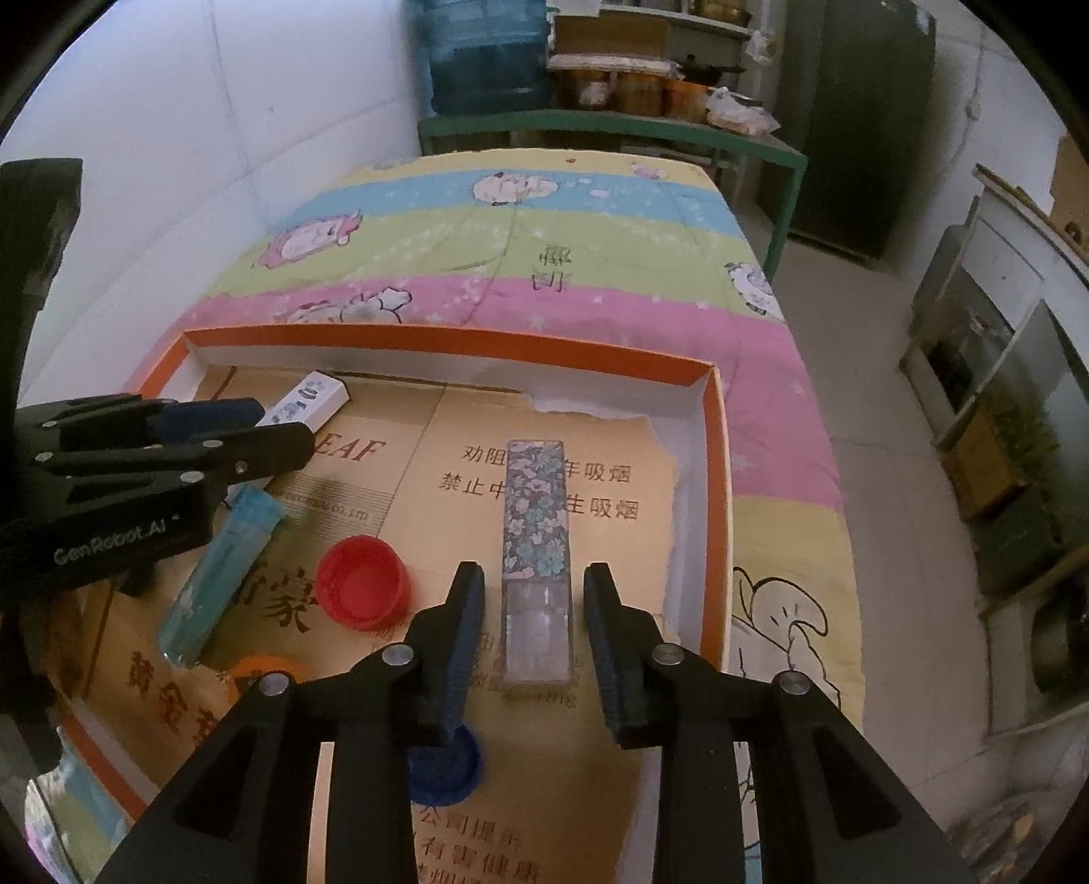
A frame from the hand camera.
Input: Report the depth value at the floral-print box at 538,655.
Output: 10 cm, roughly.
Input: Could you estimate how far the red cap at 361,587 is from the camera?
Output: Estimated at 12 cm.
Input: Width of the floral-print box at 538,655 greater than 4 cm? (Y/N)
Output: N
Input: The cartoon-print quilt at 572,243 — depth?
Output: The depth is 26 cm.
